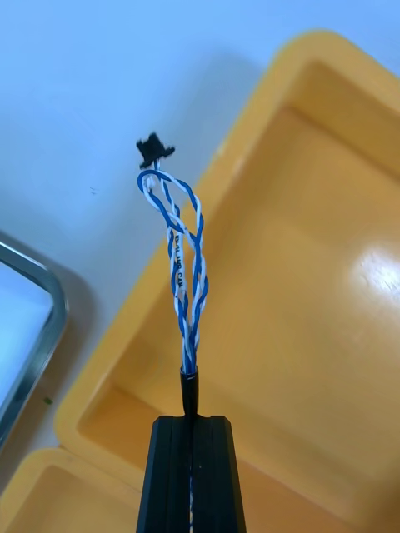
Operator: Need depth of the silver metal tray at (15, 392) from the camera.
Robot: The estimated depth of the silver metal tray at (15, 392) from the camera is 26.1cm.
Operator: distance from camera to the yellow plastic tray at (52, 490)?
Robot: The distance from the camera to the yellow plastic tray at (52, 490) is 30.8cm.
